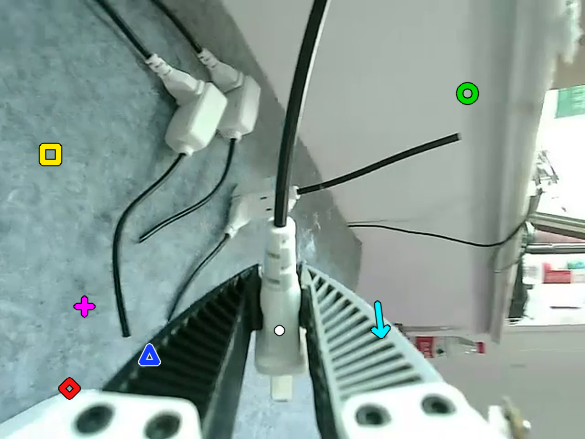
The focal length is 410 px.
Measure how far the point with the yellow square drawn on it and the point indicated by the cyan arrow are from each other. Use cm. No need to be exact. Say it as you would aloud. nineteen centimetres
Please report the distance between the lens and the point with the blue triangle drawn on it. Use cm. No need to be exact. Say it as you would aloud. nine centimetres
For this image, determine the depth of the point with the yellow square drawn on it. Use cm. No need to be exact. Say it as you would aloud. twenty-one centimetres
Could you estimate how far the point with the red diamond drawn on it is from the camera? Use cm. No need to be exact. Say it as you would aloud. twenty centimetres
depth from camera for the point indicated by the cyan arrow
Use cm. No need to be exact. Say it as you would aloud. ten centimetres
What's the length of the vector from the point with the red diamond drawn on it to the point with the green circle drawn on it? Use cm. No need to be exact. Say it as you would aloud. forty-three centimetres
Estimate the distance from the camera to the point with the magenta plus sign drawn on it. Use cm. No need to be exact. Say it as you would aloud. twenty-two centimetres
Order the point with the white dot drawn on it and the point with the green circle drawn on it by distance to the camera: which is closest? the point with the white dot drawn on it
